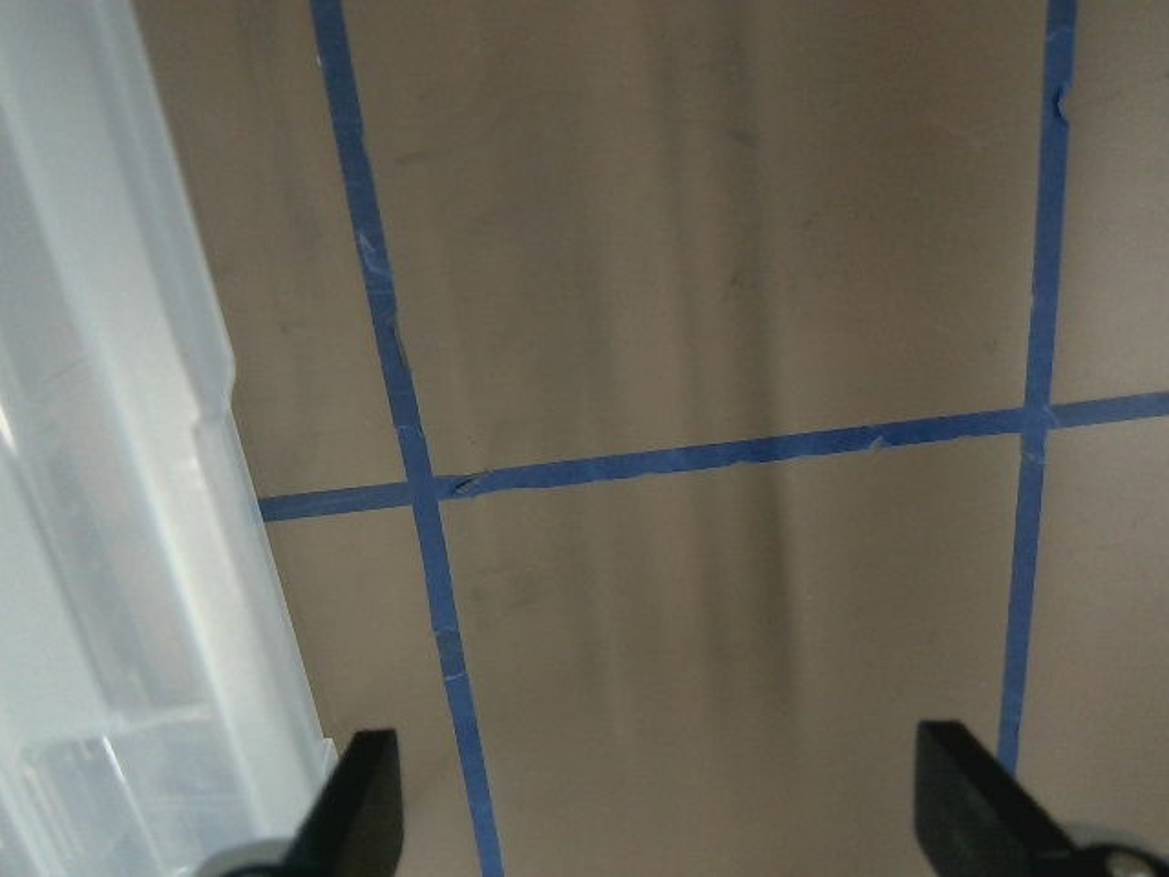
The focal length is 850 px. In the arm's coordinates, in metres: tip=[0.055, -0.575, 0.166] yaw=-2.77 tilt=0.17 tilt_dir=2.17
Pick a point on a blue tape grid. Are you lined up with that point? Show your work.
Blue tape grid: at (391, 375)
Going straight down, the gripper lands at: (601, 465)
Error right in the picture ≈ -0.075 m
Error up in the picture ≈ 0.038 m
Picture right, in the arm's axes = (cos(yaw), sin(yaw)) = (cos(-2.77), sin(-2.77)) = (-0.932, -0.363)
Picture up, in the arm's axes = (-sin(yaw), cos(yaw)) = (0.363, -0.932)
Move = error right · picture right + error up · picture up = -0.075 · (-0.932, -0.363) + 0.038 · (0.363, -0.932) = (0.084, -0.008) m
Goal = tip + move = (0.055, -0.575) + (0.084, -0.008) = (0.139, -0.583) m
Distance to move = √(0.084² + (-0.008)²) = 0.084 m
Lined up (within 0.02 m)? 0.084 ≥ 0.02, so no
